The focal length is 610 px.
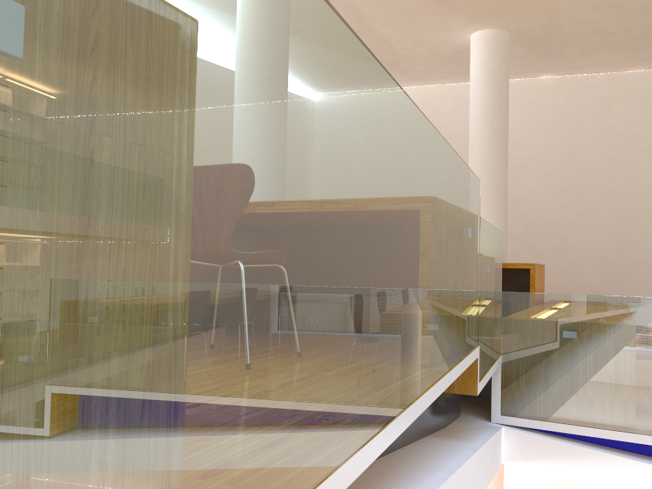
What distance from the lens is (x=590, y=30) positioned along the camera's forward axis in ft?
21.6

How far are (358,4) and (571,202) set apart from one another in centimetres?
376

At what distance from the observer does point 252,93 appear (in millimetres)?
743

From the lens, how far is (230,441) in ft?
2.29

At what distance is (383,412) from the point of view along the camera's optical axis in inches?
51.4

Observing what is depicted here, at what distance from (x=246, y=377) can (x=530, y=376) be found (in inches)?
131

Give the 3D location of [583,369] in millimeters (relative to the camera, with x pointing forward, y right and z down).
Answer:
(3564, 1512, 735)

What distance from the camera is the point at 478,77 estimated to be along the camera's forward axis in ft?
22.0

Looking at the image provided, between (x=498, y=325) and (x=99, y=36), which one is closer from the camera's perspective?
(x=99, y=36)

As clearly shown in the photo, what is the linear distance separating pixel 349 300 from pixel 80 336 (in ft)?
2.15

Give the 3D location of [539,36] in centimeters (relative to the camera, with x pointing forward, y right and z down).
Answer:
(679, 238, -232)

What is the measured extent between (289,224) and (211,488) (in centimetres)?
35

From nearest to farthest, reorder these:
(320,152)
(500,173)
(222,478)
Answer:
(222,478)
(320,152)
(500,173)

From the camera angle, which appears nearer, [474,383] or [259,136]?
[259,136]

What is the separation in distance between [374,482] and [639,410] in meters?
2.36

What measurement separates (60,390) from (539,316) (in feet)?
11.8

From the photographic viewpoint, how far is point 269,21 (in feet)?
2.57

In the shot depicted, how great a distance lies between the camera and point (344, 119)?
105 centimetres

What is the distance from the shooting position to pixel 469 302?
8.30ft

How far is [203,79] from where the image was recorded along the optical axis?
2.10ft

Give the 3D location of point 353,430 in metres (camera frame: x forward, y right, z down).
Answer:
(1.12, 0.05, 0.34)

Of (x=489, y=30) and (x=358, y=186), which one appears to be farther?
(x=489, y=30)

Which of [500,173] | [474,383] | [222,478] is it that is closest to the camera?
[222,478]
